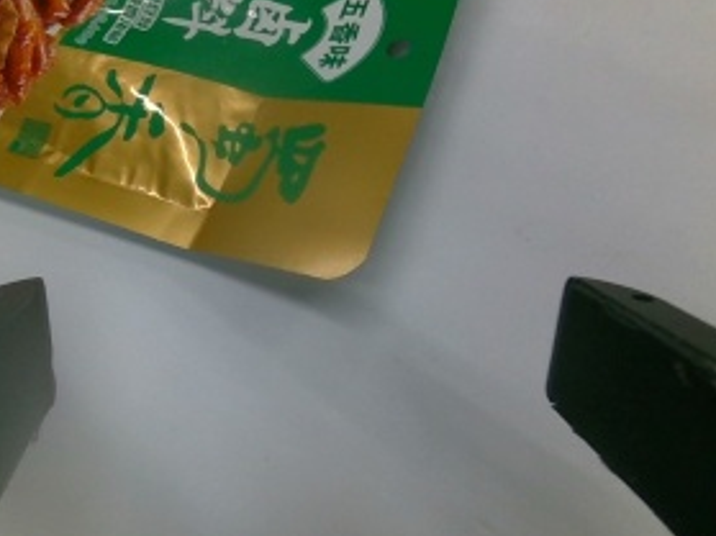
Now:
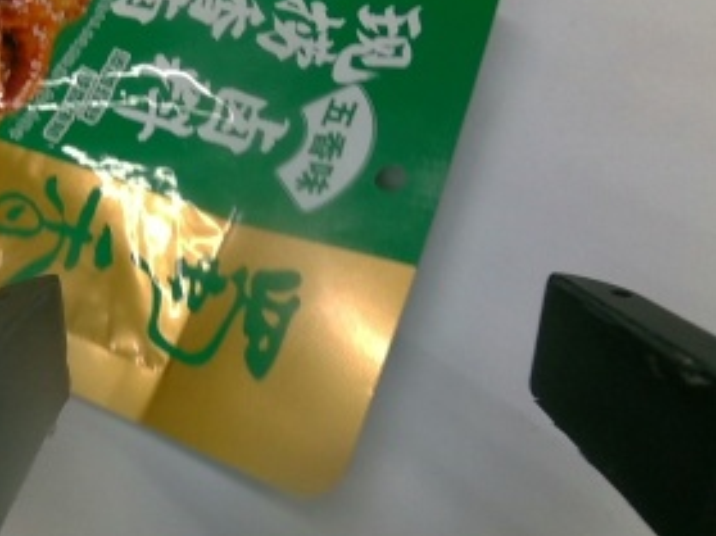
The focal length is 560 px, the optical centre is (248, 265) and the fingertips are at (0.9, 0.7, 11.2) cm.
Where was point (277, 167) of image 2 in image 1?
[302, 53]
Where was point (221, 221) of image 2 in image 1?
[256, 96]
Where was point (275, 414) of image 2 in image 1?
[306, 225]
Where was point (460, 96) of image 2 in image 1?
out of view
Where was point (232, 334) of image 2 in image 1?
[267, 175]
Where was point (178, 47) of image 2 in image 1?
out of view
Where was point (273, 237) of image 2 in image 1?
[300, 103]
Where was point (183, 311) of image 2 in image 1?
[225, 165]
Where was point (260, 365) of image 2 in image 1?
[292, 193]
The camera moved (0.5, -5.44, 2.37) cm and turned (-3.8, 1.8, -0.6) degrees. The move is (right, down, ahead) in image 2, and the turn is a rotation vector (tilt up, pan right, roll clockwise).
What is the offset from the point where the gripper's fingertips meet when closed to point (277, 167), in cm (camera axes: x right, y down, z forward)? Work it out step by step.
Match in image 1: (302, 53)
Lens distortion: small
With the camera's turn undone = (302, 53) rotated by (3.8, -1.8, 0.6) degrees = (288, 11)
Disparity in y = 11 - 167 = -156 px
Pixels from centre = 11 - 265 = -254 px
Depth = (focal length × move down - pixels from centre × move ahead) / disparity = (560 × (-5.44) - (-254) × 2.37) / (-156) = (-3046.4 - (-601.98)) / (-156) = -2444.42 / (-156) = 15.7 cm
Right of the camera = (x - centre x) × depth / focal length = (277 - 248) × 15.7 / 560 = 0.8 cm
Down from the camera = (y - centre y) × depth / focal length = (167 - 265) × 15.7 / 560 = -2.7 cm
Offset = (right, down, depth) - fingertips = (0.8, -2.7, 15.7) - (0.9, 0.7, 11.2) = (-0.1, -3.4, 4.5) cm
Would the fingertips close on that exact spot? no
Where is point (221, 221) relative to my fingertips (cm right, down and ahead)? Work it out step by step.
Match in image 1: (256, 96)
Lens distortion: small
With the camera's turn undone = (256, 96) rotated by (3.8, -1.8, 0.6) degrees = (240, 55)
Disparity in y = 55 - 221 = -166 px
Pixels from centre = 55 - 265 = -210 px
Depth = (focal length × move down - pixels from centre × move ahead) / disparity = (560 × (-5.44) - (-210) × 2.37) / (-166) = (-3046.4 - (-497.7)) / (-166) = -2548.7 / (-166) = 15.4 cm
Right of the camera = (x - centre x) × depth / focal length = (221 - 248) × 15.4 / 560 = -0.7 cm
Down from the camera = (y - centre y) × depth / focal length = (221 - 265) × 15.4 / 560 = -1.2 cm
Offset = (right, down, depth) - fingertips = (-0.7, -1.2, 15.4) - (0.9, 0.7, 11.2) = (-1.6, -1.9, 4.2) cm
Would the fingertips close on that exact spot? no
